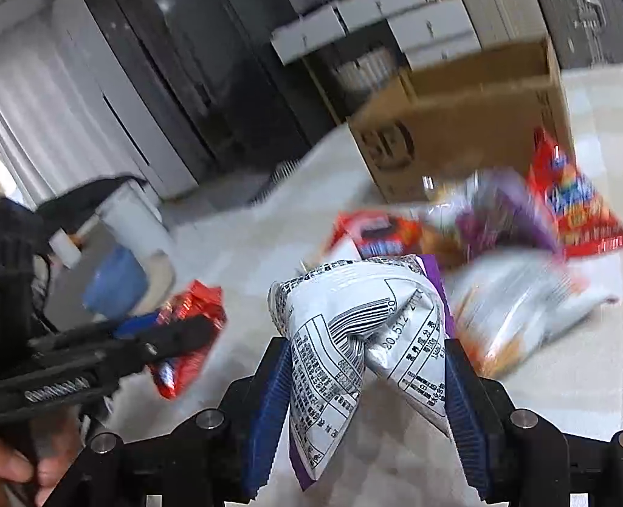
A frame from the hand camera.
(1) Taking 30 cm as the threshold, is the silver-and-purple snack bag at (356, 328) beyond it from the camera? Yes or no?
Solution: no
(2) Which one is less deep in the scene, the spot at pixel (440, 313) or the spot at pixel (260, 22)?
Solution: spot at pixel (440, 313)
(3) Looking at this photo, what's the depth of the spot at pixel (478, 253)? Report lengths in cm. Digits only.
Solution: 20.9
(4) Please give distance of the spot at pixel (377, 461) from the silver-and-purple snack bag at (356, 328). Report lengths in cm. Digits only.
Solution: 13.3
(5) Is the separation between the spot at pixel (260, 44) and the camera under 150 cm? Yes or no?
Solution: no
